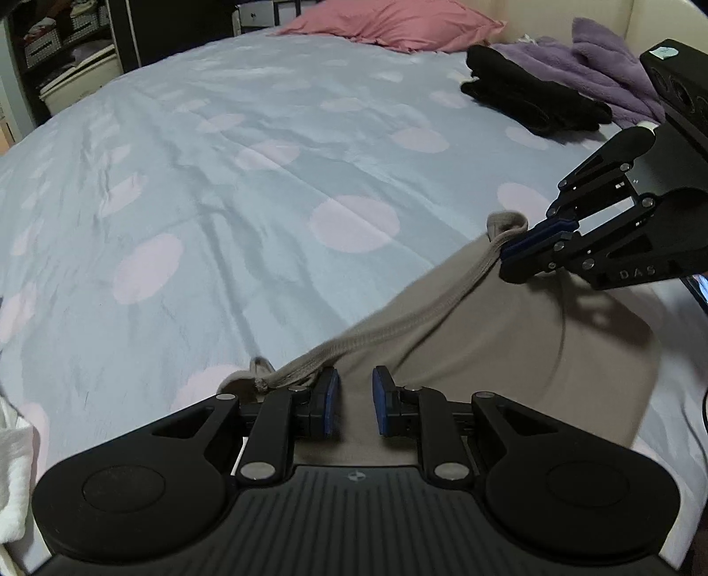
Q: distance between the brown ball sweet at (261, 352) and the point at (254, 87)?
I can't tell, because I don't see any brown ball sweet.
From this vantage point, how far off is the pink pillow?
70 cm
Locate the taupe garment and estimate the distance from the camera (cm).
(508, 349), 17 cm
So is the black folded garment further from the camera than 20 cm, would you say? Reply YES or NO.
YES
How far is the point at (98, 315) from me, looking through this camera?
20 cm
